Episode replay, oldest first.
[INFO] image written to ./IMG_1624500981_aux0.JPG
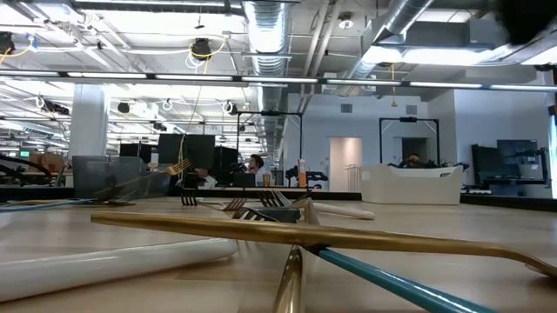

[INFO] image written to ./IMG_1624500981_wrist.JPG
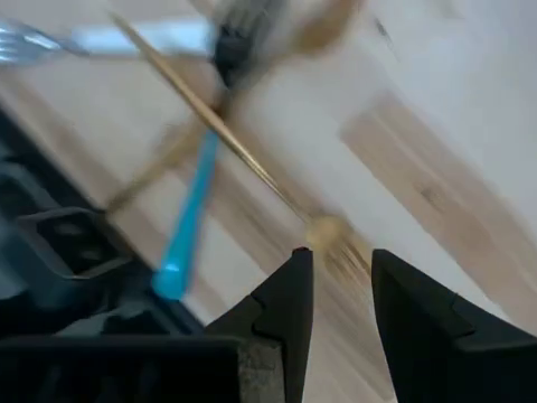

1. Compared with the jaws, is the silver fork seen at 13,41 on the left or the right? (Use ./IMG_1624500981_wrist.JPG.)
left
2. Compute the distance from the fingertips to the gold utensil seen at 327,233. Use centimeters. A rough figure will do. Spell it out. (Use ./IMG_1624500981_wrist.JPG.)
ten centimetres
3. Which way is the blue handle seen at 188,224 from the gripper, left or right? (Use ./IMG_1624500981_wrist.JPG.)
left
